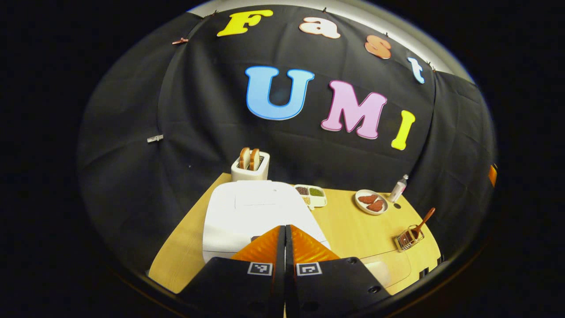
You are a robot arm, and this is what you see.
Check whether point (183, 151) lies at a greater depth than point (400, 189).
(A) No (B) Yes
(B) Yes
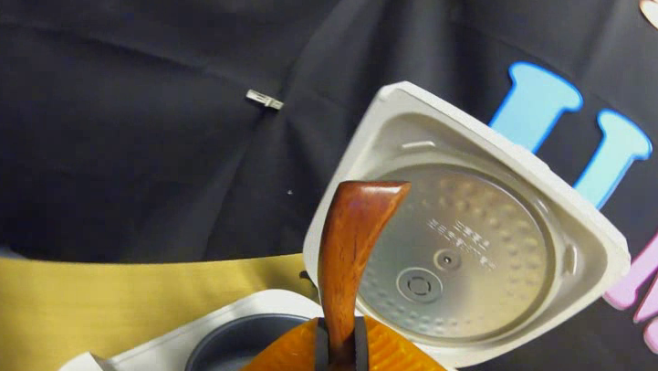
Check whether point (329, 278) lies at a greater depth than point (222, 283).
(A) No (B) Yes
(A) No
